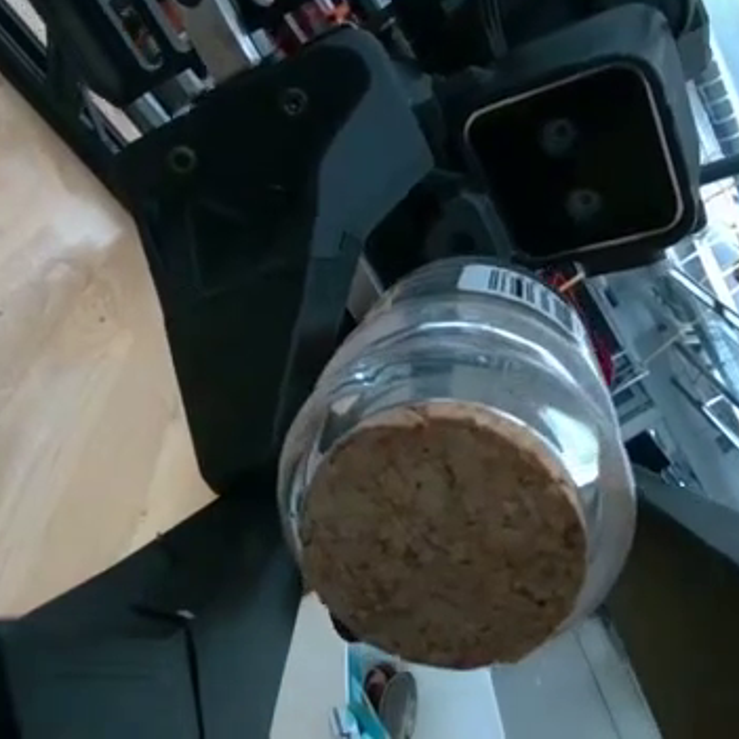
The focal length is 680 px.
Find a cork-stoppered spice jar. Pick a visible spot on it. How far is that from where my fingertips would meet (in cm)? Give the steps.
Where the fingertips would meet: pixel (444, 479), depth ≈ 10.9 cm
Cork-stoppered spice jar: pixel (455, 497), depth ≈ 7.1 cm
Ahead = object depth − fingertip depth = 7.1 − 10.9 = -3.8 cm
Right of the fingertips ≈ -0.2 cm
Down from the fingertips ≈ -0.4 cm
Straight-line distance = √(ahead² + right² + down²) = √((-3.8)² + (-0.2)² + (-0.4)²) = 3.8 cm
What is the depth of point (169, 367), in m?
0.506
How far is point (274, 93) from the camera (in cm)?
12.5
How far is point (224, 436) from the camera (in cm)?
9.8
